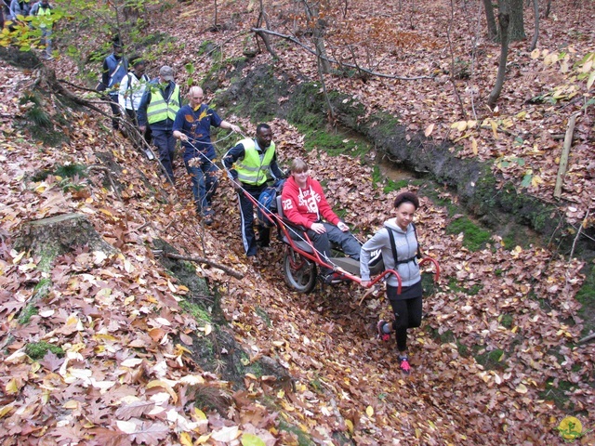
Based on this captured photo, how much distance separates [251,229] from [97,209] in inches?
128

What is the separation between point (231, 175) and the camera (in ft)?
23.5

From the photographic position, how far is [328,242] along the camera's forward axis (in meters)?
6.45

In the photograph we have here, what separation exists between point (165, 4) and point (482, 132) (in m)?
15.1

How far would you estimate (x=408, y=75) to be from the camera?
32.5ft

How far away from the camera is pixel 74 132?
700 centimetres

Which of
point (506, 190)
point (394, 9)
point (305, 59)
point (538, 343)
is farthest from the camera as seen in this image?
point (394, 9)

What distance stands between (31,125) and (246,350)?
4981 millimetres

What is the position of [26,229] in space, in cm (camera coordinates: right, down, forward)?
(-240, 5, 387)

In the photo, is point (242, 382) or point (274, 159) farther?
point (274, 159)

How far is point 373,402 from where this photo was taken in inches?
178

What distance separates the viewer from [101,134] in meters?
7.82

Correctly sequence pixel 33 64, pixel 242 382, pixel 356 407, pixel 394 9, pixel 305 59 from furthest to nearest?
pixel 394 9 > pixel 305 59 > pixel 33 64 > pixel 356 407 > pixel 242 382

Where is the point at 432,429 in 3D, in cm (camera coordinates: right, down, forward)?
(143, 218, 462)

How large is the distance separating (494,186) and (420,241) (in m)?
1.40

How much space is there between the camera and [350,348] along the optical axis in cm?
585

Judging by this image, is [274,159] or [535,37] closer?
[274,159]

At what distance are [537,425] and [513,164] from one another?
12.4 feet

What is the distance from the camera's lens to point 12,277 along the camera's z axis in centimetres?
352

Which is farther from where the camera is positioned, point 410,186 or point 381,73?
point 381,73

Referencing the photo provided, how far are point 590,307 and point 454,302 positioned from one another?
5.33ft

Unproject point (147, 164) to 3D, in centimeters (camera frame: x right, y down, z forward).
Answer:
(-287, -111, 837)

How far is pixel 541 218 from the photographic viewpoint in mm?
6211
